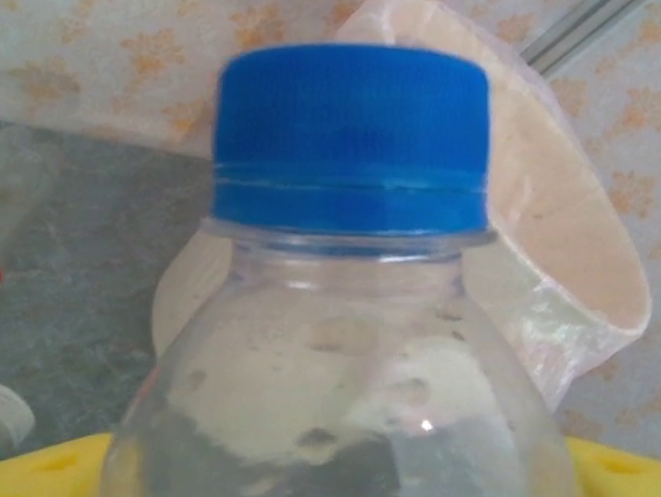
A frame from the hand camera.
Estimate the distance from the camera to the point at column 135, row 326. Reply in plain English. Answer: Maybe 46.2 cm.
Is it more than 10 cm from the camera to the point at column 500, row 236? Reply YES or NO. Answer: YES
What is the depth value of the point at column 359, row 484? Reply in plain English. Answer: Looks like 6.2 cm.
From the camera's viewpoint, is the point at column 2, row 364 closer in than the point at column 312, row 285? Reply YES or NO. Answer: NO
